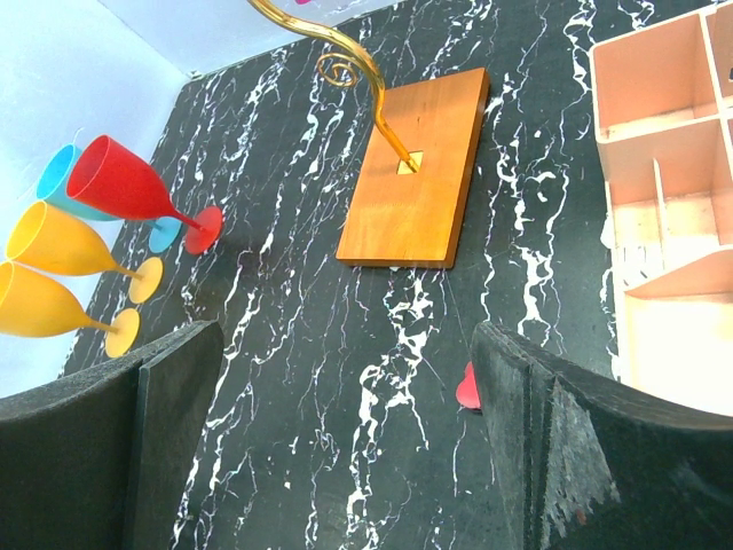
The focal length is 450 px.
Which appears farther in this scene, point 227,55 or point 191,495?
point 227,55

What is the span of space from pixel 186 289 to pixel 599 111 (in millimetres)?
518

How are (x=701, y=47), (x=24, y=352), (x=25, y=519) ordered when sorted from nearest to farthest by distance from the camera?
(x=25, y=519) → (x=701, y=47) → (x=24, y=352)

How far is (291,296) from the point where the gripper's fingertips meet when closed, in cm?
35.2

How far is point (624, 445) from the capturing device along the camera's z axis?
6.6cm

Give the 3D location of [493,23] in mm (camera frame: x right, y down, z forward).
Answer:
(138, -282, 491)

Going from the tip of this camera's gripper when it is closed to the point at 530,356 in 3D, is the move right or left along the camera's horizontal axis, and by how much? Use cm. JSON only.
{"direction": "right", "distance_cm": 4.7}

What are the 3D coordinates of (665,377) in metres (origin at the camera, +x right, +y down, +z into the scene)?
(0.178, 0.058, 0.266)

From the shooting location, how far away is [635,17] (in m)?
0.399

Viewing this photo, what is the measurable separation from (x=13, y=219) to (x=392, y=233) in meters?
0.621

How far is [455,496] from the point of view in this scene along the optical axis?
0.326 m

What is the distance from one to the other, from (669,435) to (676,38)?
33.6cm

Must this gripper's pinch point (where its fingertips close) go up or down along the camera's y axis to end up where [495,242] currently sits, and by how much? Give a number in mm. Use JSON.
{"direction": "up", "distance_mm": 49}

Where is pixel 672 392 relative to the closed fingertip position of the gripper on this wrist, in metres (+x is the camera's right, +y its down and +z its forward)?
(0.187, 0.050, 0.112)

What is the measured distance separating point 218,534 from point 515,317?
1.118ft

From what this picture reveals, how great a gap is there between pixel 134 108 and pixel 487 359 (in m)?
0.900

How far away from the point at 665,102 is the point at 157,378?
0.396 meters

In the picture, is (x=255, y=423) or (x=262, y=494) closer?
(x=262, y=494)

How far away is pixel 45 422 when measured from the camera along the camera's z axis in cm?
6.7

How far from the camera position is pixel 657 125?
1.142 feet

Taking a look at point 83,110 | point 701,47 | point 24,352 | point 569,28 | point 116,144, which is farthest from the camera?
point 83,110

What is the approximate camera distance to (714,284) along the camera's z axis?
0.839 feet

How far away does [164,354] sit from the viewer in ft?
0.354

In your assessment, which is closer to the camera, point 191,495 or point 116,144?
point 191,495

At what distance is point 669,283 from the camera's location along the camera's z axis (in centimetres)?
26.3

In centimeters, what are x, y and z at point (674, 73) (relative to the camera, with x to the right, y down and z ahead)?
(21.7, -14.5, 31.5)

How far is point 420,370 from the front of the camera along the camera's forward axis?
0.378 metres
